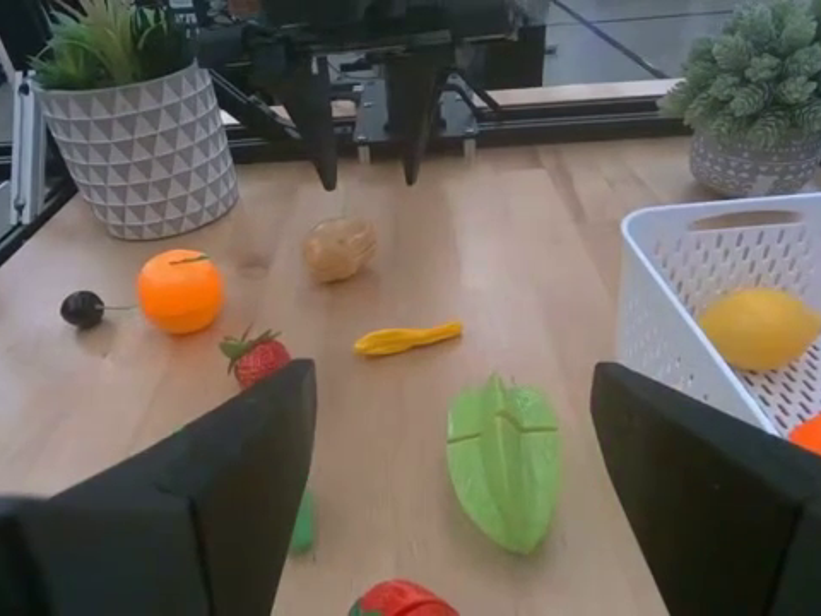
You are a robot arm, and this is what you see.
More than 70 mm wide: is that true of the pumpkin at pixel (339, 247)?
no
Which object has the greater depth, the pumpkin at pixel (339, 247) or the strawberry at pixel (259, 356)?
The pumpkin, by depth.
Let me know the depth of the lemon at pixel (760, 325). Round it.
28 cm.
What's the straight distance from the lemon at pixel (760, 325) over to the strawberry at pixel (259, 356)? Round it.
Best guess: 26 cm.
